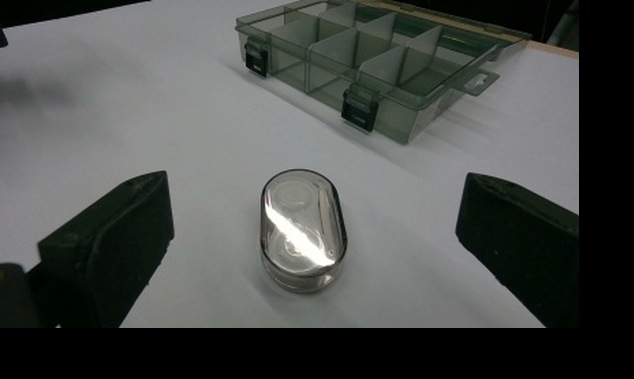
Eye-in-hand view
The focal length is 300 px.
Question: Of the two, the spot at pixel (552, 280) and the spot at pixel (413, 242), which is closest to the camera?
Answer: The spot at pixel (552, 280).

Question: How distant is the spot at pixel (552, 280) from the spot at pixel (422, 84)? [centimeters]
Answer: Approximately 23.4 centimeters.

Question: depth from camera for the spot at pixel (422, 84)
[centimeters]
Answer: Approximately 26.6 centimeters.

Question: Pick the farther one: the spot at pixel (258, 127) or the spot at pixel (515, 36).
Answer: The spot at pixel (515, 36).

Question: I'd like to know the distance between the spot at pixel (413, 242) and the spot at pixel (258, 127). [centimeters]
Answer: Approximately 13.2 centimeters.

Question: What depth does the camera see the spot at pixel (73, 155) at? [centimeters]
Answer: Approximately 20.3 centimeters.

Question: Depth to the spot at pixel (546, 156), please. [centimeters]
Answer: Approximately 20.3 centimeters.

